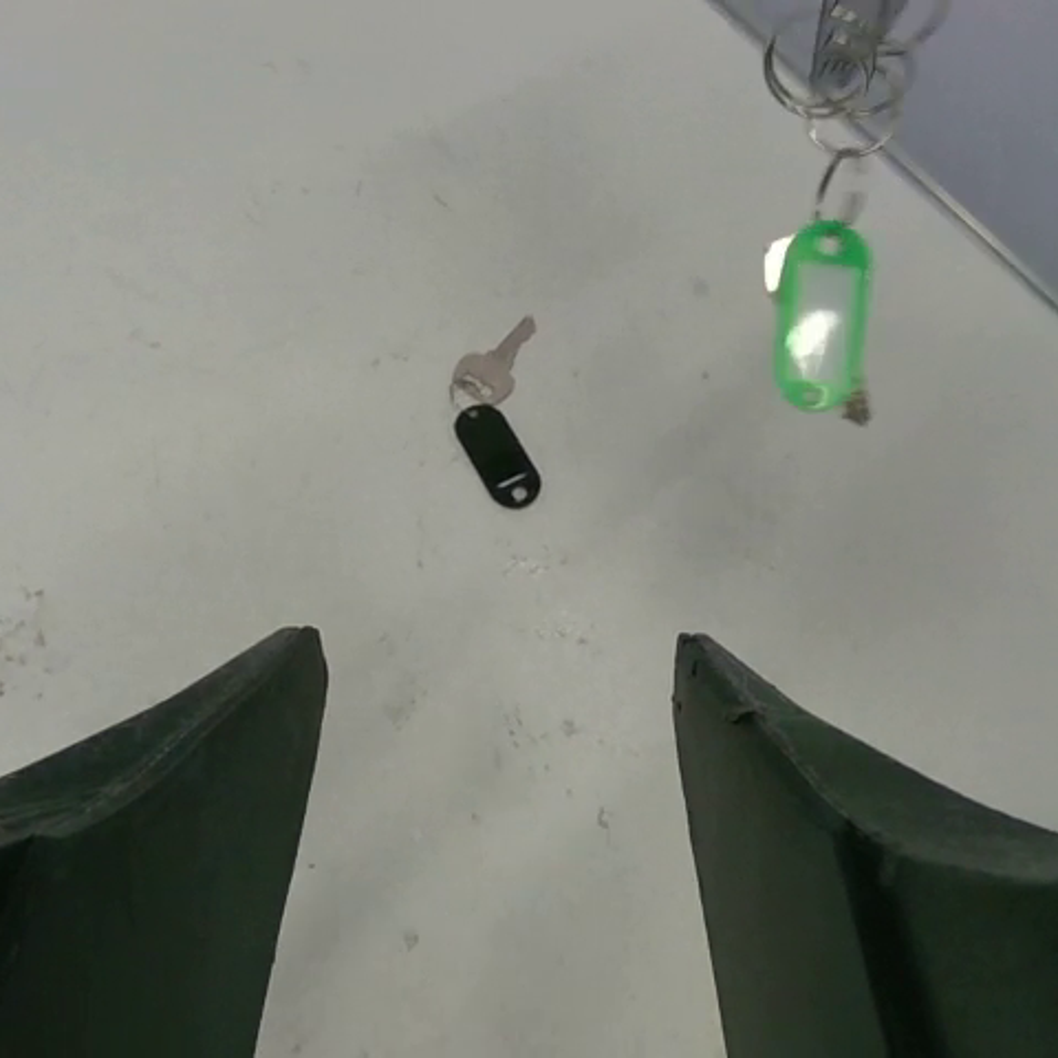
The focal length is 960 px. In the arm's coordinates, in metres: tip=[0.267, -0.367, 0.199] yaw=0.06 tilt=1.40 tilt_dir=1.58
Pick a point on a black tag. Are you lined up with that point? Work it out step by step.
Black tag: at (483, 430)
Where the gripper would land if lowered vertically: (348, 861)
Gap right in the image: about 0.036 m
Gap up in the image: about 0.170 m
Image right, in the arm's axes = (cos(yaw), sin(yaw)) = (cos(0.06), sin(0.06)) = (0.998, 0.060)
Image up, in the arm's axes = (-sin(yaw), cos(yaw)) = (-0.060, 0.998)
Move = gap right * image right + gap up * image up = 0.036 * (0.998, 0.060) + 0.170 * (-0.060, 0.998) = (0.026, 0.172) m
Target = tip + move = (0.267, -0.367) + (0.026, 0.172) = (0.293, -0.195) m
Distance to move = sqrt(0.026^2 + 0.172^2) = 0.174 m
Lined up (within 0.02 m)? 0.174 >= 0.02, so no
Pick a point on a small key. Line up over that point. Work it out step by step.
Small key: at (483, 369)
Where the gripper would land if lowered vertically: (348, 861)
Gap right in the image: about 0.036 m
Gap up in the image: about 0.204 m
Image right, in the arm's axes = (cos(yaw), sin(yaw)) = (cos(0.06), sin(0.06)) = (0.998, 0.060)
Image up, in the arm's axes = (-sin(yaw), cos(yaw)) = (-0.060, 0.998)
Move = gap right * image right + gap up * image up = 0.036 * (0.998, 0.060) + 0.204 * (-0.060, 0.998) = (0.024, 0.206) m
Target = tip + move = (0.267, -0.367) + (0.024, 0.206) = (0.291, -0.161) m
Distance to move = sqrt(0.024^2 + 0.206^2) = 0.207 m
Lined up already (within 0.02 m)? 0.207 >= 0.02, so no
